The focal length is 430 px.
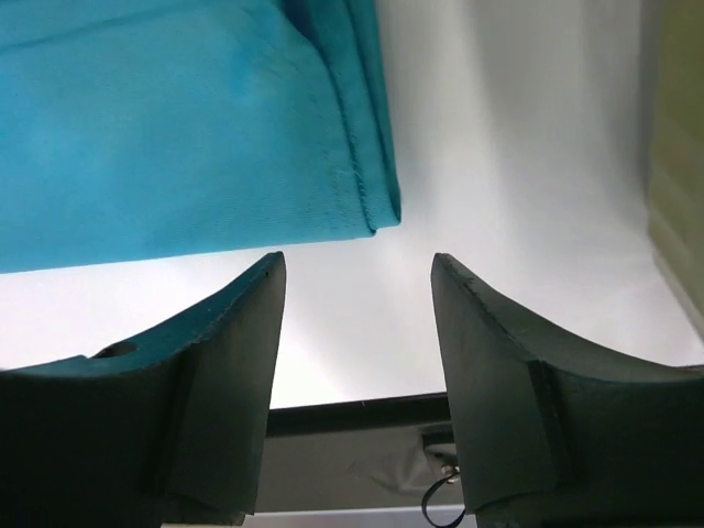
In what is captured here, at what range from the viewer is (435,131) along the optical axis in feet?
0.618

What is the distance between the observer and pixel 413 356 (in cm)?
25.0

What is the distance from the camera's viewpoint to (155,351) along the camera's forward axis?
73 mm

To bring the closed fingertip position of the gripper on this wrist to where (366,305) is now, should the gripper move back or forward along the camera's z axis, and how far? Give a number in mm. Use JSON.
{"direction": "forward", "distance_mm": 86}

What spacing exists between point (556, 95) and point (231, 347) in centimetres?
16.5

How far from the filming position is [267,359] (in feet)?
0.414

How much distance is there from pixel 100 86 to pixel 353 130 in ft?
0.374

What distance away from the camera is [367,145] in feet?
0.596

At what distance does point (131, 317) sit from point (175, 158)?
0.118 metres

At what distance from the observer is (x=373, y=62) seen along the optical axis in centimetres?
16.8

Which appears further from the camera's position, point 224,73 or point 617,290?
point 617,290

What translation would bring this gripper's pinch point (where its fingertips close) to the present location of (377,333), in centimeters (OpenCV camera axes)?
(1.5, 2.7, 9.5)

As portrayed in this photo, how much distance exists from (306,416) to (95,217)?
7.02 inches

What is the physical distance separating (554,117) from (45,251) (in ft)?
0.885

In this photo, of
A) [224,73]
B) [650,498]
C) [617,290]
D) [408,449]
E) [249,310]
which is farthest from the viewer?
[408,449]

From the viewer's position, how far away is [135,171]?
0.203 m

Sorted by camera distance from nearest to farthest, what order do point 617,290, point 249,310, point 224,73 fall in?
point 249,310
point 224,73
point 617,290

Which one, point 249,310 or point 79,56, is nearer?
point 249,310

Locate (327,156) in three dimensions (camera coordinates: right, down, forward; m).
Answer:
(-0.012, -0.044, 0.185)

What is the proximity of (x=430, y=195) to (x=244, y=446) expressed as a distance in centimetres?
14.0

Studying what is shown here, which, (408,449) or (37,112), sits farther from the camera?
(408,449)

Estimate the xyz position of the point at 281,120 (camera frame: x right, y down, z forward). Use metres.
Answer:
(-0.031, -0.058, 0.179)

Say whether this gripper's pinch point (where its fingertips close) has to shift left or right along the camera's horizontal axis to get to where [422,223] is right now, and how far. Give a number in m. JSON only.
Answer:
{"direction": "right", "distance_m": 0.035}

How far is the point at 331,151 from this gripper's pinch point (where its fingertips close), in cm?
7.2

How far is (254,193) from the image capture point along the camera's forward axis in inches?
7.77

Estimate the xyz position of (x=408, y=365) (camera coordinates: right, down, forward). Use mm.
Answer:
(33, 64, 253)

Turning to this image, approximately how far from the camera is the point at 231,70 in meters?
0.173
